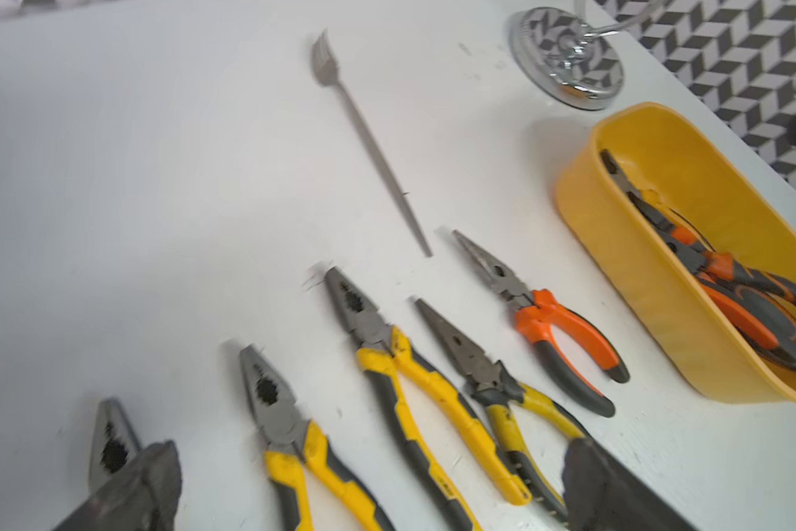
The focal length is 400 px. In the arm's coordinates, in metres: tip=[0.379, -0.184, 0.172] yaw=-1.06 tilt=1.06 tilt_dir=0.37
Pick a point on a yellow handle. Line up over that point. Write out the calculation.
Yellow handle: pixel (286, 471)
Spot straight below the gripper: (284, 478)
Error right in the picture ≈ 0.001 m
Error up in the picture ≈ 0.003 m
Picture right, in the arm's axes = (cos(yaw), sin(yaw)) = (cos(-1.06), sin(-1.06)) = (0.489, -0.872)
Picture up, in the arm's axes = (-sin(yaw), cos(yaw)) = (0.872, 0.489)
Move = error right * picture right + error up * picture up = 0.001 * (0.489, -0.872) + 0.003 * (0.872, 0.489) = (0.003, 0.001) m
Target = tip + move = (0.379, -0.184) + (0.003, 0.001) = (0.382, -0.183) m
Length of the move = sqrt(0.003^2 + 0.001^2) = 0.003 m
Lined up before moving (within 0.02 m)? 0.003 < 0.02, so yes
